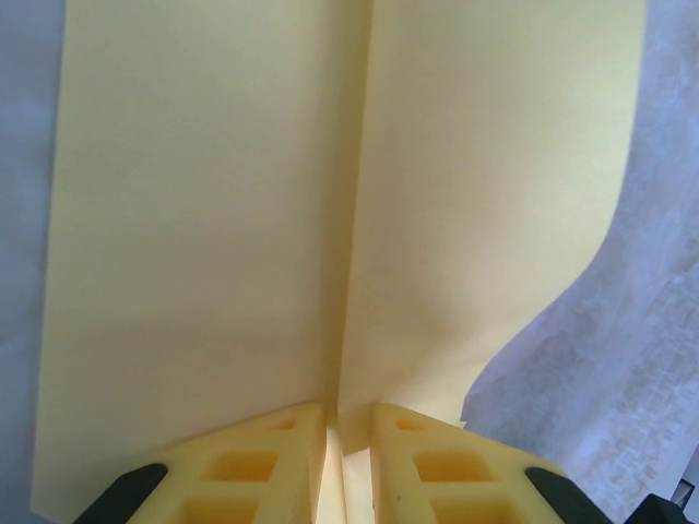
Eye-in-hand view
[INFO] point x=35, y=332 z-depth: 55 millimeters
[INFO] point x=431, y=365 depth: 108 millimeters
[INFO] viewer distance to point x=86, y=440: 63 millimeters
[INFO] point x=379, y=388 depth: 100 millimeters
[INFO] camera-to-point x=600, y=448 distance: 229 millimeters
